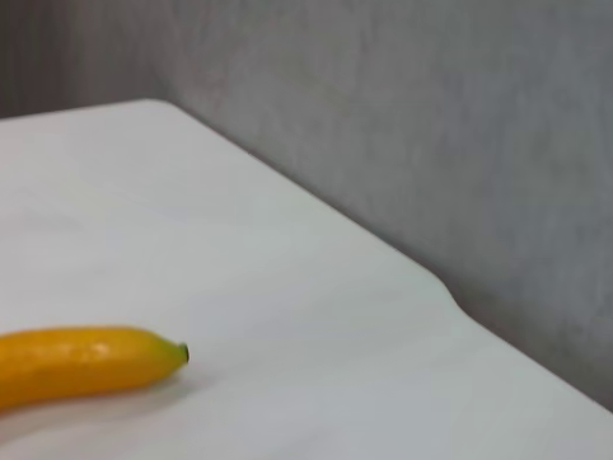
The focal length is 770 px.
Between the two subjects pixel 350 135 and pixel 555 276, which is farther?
pixel 350 135

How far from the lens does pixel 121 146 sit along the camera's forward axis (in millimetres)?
738

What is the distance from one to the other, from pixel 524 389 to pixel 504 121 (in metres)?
0.20

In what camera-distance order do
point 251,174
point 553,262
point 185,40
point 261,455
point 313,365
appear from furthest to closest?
point 185,40
point 251,174
point 553,262
point 313,365
point 261,455

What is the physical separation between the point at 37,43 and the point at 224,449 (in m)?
0.79

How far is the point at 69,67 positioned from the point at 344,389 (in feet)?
2.23

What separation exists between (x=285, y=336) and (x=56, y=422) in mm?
171

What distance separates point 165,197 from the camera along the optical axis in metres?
0.67

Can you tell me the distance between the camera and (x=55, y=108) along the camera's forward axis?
41.91 inches

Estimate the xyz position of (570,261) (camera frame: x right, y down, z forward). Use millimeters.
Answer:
(193, 23, 576)

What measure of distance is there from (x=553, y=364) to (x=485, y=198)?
0.14 meters

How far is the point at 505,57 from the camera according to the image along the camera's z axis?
568 mm

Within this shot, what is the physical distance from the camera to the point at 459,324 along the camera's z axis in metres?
0.60

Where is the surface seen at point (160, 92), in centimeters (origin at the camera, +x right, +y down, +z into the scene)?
(-16.7, -15.8, 87.4)

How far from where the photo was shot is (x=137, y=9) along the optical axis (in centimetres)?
86.3

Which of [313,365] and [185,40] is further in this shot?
[185,40]

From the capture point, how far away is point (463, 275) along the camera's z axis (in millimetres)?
644

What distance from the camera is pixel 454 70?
599mm

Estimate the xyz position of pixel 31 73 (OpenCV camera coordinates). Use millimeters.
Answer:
(-394, -225, 1090)

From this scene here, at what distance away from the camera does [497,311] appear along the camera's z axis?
629 millimetres

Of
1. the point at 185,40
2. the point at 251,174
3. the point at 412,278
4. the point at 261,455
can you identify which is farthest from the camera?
the point at 185,40

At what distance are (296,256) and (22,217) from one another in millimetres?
220

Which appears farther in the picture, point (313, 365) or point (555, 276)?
point (555, 276)
